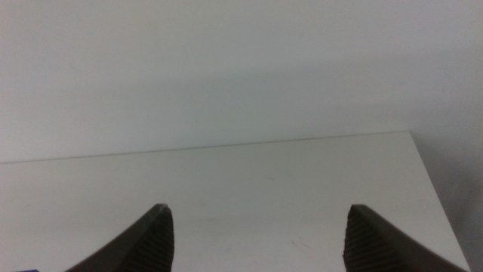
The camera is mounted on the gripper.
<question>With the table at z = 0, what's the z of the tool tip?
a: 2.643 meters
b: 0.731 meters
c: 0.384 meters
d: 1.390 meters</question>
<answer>c: 0.384 meters</answer>
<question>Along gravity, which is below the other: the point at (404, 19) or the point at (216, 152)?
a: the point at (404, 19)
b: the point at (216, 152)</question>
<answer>b: the point at (216, 152)</answer>
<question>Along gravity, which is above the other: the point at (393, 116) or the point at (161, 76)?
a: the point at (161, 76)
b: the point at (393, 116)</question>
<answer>a: the point at (161, 76)</answer>
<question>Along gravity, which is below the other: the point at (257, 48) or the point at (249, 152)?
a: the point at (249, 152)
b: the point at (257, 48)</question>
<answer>a: the point at (249, 152)</answer>
